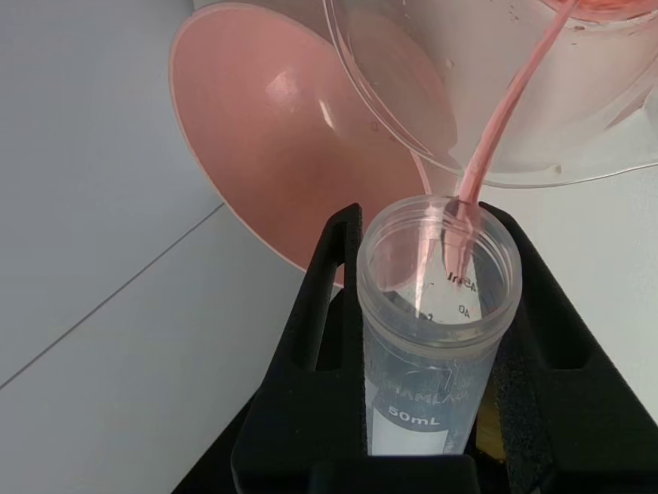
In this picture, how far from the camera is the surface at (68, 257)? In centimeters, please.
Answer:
Around 33.6 cm.
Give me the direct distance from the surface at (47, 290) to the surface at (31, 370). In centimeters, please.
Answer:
About 6.6 cm apart.
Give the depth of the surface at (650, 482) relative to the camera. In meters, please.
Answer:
It's 0.060 m away.
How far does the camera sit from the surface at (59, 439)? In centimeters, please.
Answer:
41.7 cm.
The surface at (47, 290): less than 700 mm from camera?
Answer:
Yes
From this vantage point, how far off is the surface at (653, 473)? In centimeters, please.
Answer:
The camera is 5.9 cm from the surface at (653, 473).
